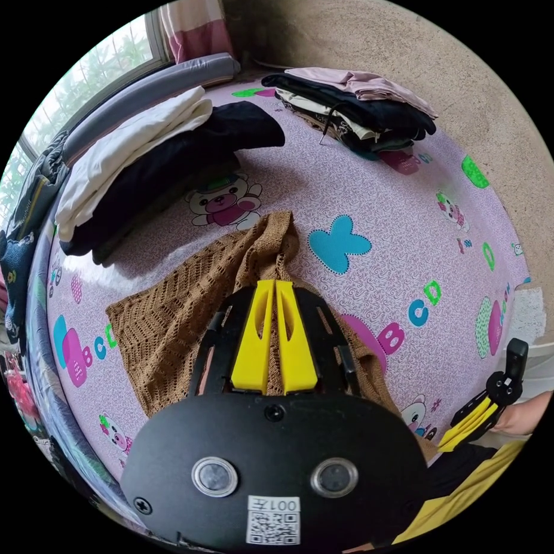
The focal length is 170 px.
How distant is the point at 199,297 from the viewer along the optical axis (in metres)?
0.194

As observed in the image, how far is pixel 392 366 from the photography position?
0.195 metres

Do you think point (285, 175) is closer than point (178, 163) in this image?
No

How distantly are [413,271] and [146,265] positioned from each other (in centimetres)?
46.5

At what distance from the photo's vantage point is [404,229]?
0.261 meters

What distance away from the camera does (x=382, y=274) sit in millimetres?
235

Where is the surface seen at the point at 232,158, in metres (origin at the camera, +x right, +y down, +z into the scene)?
(-0.078, -0.208, 0.248)

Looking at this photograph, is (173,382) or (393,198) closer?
(173,382)

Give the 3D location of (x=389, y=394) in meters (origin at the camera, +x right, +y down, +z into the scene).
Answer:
(0.173, 0.179, 0.180)

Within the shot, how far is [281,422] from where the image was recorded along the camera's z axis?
4.1 cm

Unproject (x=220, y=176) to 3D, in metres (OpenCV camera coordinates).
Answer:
(-0.104, -0.186, 0.269)

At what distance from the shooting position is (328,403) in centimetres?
4.6

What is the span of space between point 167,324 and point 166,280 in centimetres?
6.1

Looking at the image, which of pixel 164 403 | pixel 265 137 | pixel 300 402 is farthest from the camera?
pixel 265 137

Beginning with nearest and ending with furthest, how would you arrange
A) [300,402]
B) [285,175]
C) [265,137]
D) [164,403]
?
[300,402] < [164,403] < [265,137] < [285,175]

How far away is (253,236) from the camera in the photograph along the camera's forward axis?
21.8 cm

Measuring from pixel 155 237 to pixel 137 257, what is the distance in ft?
0.162

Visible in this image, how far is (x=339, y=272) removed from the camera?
23.6cm

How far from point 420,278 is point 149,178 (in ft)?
1.528

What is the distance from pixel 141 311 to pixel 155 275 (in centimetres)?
6.5

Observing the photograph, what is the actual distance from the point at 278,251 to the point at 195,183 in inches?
8.00

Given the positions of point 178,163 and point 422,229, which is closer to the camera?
point 178,163

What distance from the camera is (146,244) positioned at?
0.248 m
